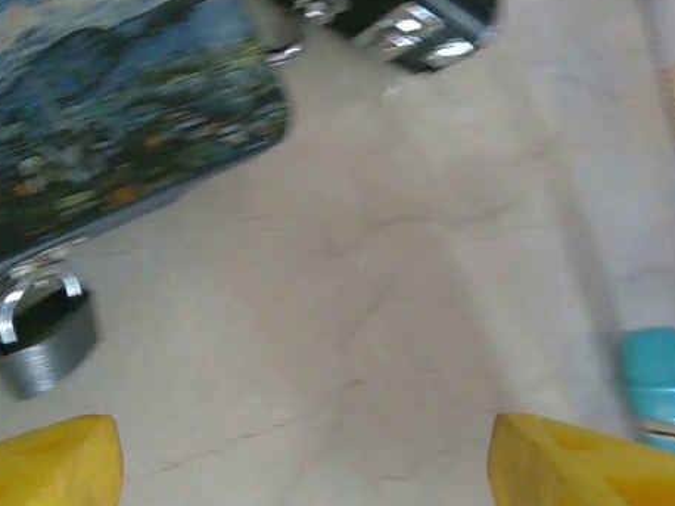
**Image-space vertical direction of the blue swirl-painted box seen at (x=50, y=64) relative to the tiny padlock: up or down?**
up

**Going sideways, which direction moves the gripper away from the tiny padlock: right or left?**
right

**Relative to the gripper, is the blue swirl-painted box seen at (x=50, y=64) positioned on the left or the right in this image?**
left

